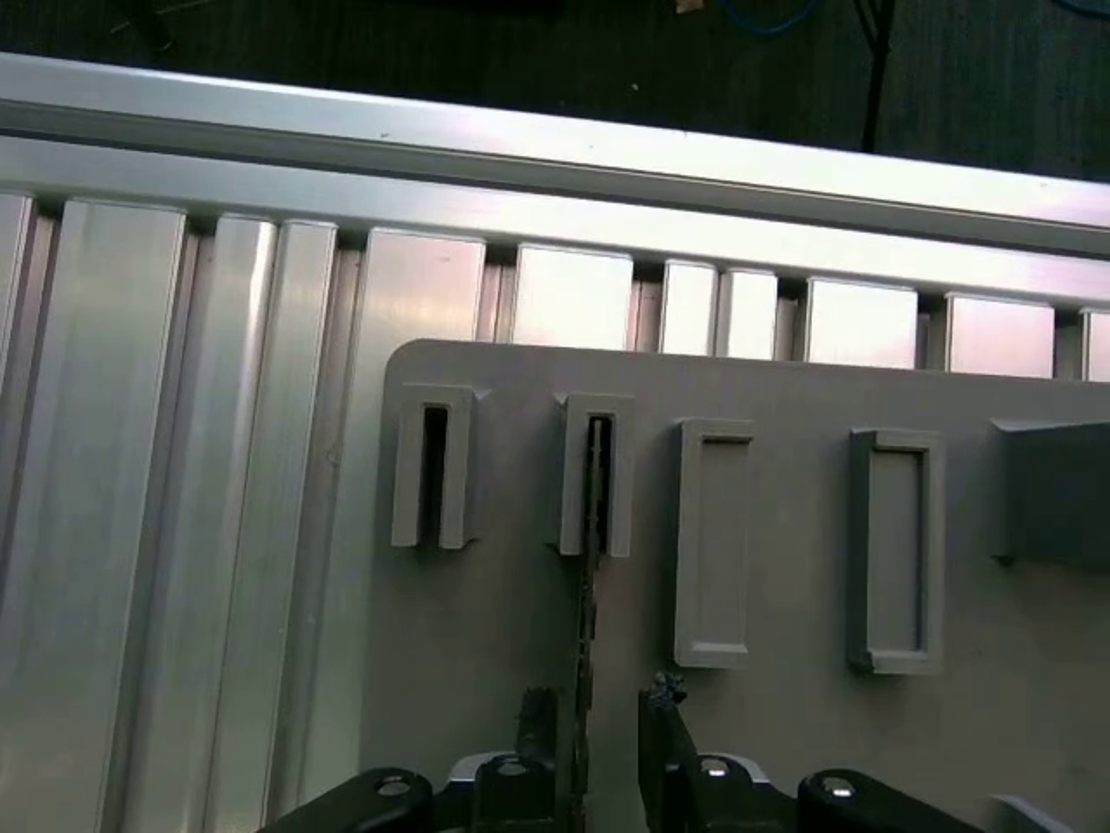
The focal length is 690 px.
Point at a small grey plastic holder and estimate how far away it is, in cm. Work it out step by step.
Position in the image: (895, 547)
Opposite edges: (894, 674), (899, 431)
Apparent span = √((899 − 894)² + (674 − 431)²) = 243 px
Actual span ≈ 5.8 cm
Depth = focal length × actual span ÷ apparent span = 690 × 5.8 ÷ 243 = 16.5 cm
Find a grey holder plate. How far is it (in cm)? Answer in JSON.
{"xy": [980, 701], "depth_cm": 17.4}
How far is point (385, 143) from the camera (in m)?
0.181
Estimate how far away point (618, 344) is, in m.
0.181
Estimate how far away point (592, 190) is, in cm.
18.5
